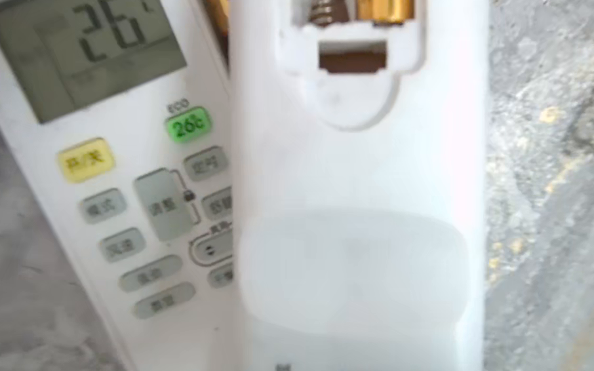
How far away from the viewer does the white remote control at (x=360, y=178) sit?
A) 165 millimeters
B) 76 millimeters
B
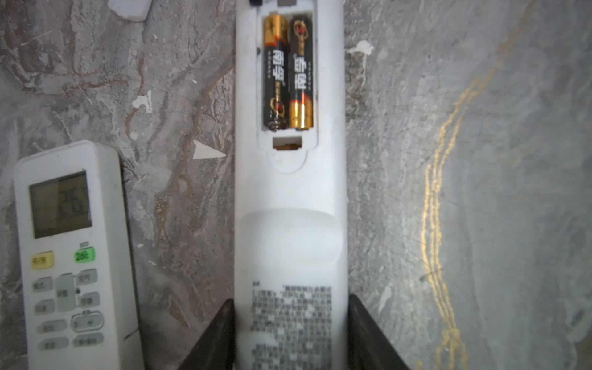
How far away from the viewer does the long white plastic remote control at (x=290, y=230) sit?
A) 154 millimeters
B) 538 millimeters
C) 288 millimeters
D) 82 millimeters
D
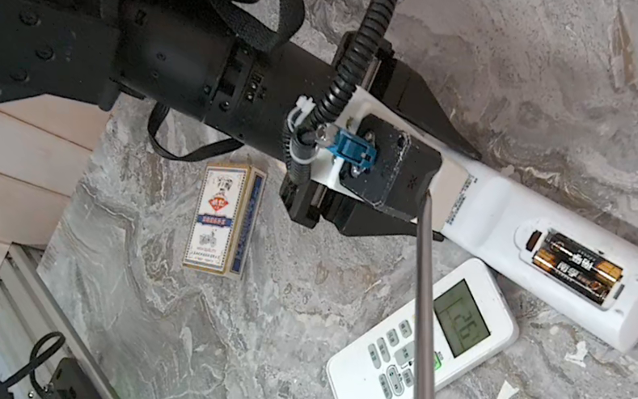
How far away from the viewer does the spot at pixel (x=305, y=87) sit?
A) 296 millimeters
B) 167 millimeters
A
